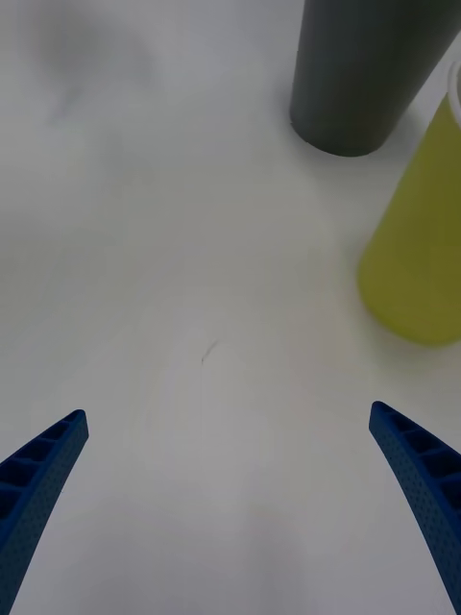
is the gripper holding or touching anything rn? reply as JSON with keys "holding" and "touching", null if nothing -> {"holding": null, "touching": null}
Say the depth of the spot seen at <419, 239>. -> 0.316m
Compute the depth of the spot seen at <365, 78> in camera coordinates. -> 0.428m
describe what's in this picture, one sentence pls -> Two blue ribbed gripper fingers are open over a whitish surface, with a dark gray cylindrical object and a yellow-green one standing toward the upper right.
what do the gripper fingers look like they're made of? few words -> Flexible blue plastic or rubber
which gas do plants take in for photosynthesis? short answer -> Carbon dioxide
